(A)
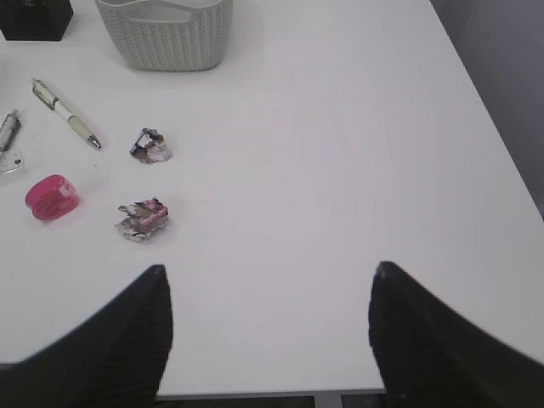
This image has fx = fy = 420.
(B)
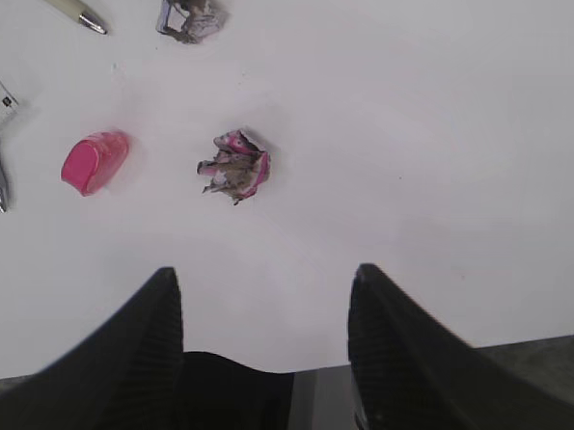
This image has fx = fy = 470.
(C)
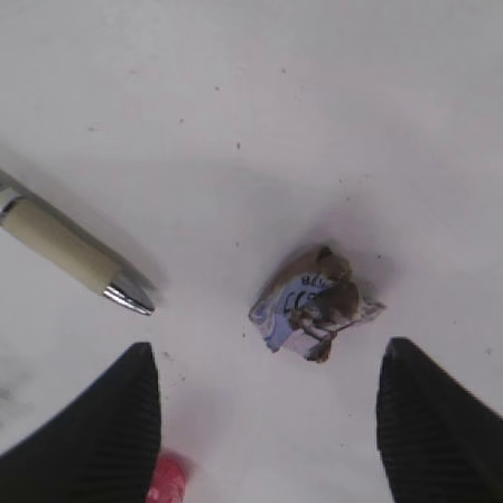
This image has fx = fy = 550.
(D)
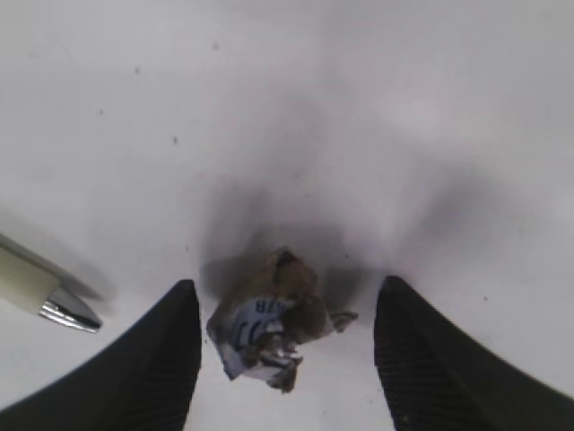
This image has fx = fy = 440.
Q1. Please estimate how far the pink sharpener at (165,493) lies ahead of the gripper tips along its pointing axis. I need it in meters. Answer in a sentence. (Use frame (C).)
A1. The pink sharpener at (165,493) lies ahead of the gripper tips, along the gripper axis, by 0.039 metres.

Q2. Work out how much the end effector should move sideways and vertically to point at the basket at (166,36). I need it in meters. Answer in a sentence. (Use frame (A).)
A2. To face the basket at (166,36) head-on, the hand should translate 0.109 metres left and 0.033 metres up.

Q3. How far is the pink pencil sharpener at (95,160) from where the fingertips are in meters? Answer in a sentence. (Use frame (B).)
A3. The pink pencil sharpener at (95,160) is located 0.180 metres from the end effector's fingertips.

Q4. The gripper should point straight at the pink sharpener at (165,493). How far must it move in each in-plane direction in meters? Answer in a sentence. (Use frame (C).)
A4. The lateral and vertical move bringing the gripper in line with the pink sharpener at (165,493) is 0.034 metres left and 0.085 metres down.

